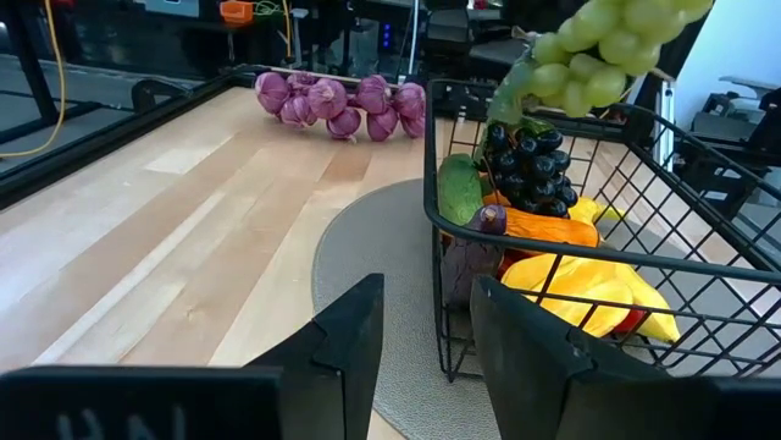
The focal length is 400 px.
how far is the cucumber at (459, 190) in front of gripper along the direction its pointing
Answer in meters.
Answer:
0.226
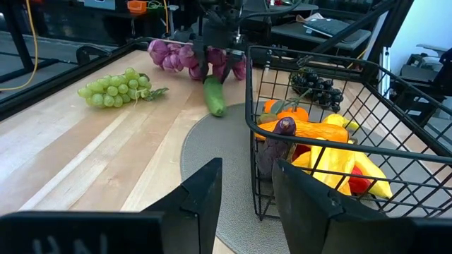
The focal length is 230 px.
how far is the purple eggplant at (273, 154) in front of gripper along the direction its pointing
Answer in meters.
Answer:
0.139
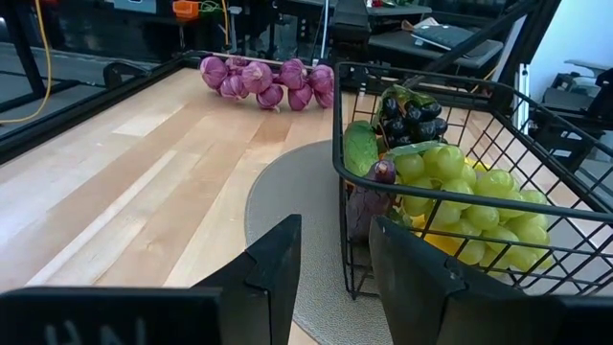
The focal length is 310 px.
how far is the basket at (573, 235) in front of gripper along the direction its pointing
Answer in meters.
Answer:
0.206
